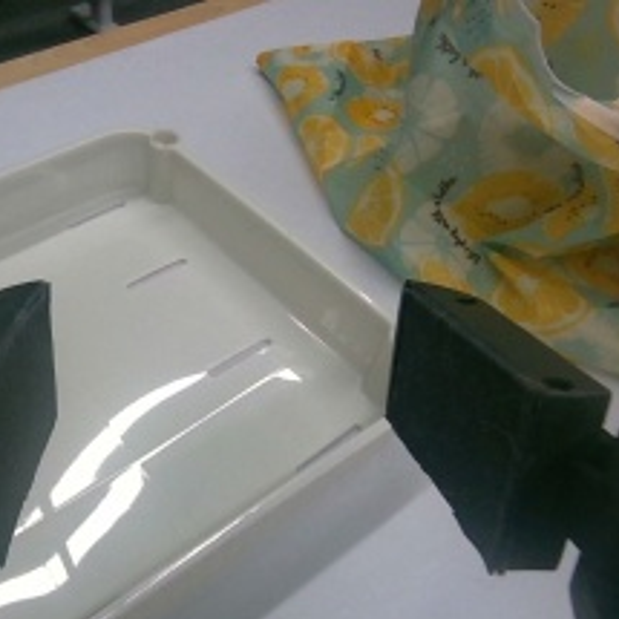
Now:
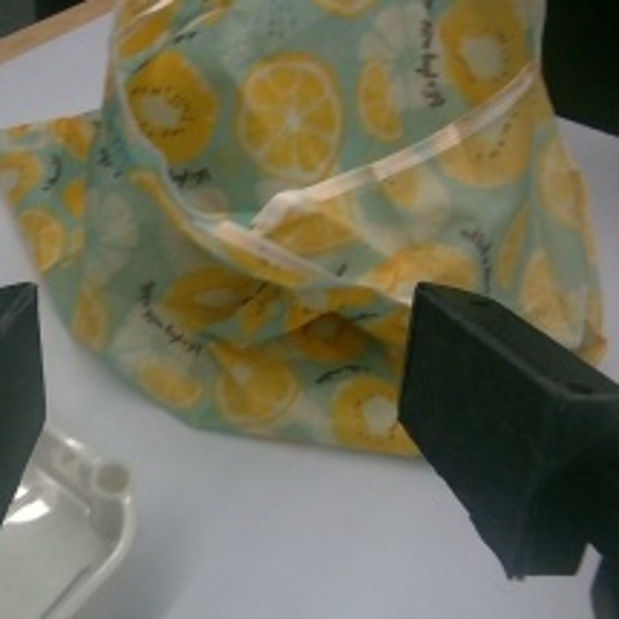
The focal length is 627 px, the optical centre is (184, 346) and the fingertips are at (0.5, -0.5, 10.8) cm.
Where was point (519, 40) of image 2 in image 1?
out of view
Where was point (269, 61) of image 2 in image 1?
out of view
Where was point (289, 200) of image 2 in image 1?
out of view
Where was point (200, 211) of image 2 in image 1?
[562, 83]
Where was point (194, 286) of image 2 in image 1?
[495, 190]
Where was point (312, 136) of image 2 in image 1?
out of view
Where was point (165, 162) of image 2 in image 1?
[539, 31]
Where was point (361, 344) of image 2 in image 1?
out of view
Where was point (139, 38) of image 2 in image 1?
out of view
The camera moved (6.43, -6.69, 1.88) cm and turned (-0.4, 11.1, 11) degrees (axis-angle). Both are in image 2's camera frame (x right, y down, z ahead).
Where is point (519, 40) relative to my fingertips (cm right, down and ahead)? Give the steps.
Same point in image 1: out of view, so can't triangulate
Estimated depth ≈ 25.0 cm
Right of the camera ≈ 13.5 cm
Down from the camera ≈ -12.3 cm
From the fingertips = (right, down, depth) - fingertips = (13.5, -12.3, 25.0) - (0.5, -0.5, 10.8) = (13.0, -11.8, 14.2) cm
Would the fingertips close on that exact spot? no
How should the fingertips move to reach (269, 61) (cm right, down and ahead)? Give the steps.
Same point in image 1: out of view, so can't triangulate
Estimated depth ≈ 22.9 cm
Right of the camera = (x - centre x) · depth / focal length = (269 - 184) · 22.9 / 627 = 3.1 cm
Down from the camera = (y - centre y) · depth / focal length = (61 - 346) · 22.9 / 627 = -10.4 cm
From the fingertips = (right, down, depth) - fingertips = (3.1, -10.4, 22.9) - (0.5, -0.5, 10.8) = (2.6, -9.9, 12.1) cm
Would the fingertips close on that exact spot? no
